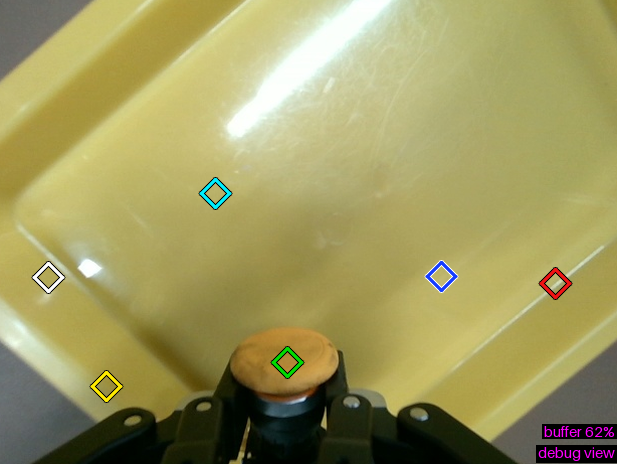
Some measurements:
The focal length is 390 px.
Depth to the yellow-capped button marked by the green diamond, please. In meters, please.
I'd say 0.132 meters.
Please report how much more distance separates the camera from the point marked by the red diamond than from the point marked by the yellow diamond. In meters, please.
My estimate is 0.043 meters.
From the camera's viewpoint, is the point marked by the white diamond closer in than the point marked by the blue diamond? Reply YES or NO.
YES
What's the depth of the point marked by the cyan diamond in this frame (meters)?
Close to 0.186 meters.
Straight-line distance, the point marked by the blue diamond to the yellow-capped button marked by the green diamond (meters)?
About 0.111 meters.
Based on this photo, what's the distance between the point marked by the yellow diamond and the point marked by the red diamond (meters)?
It comes to 0.237 meters.
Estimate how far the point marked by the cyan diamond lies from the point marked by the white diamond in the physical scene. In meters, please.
About 0.085 meters.
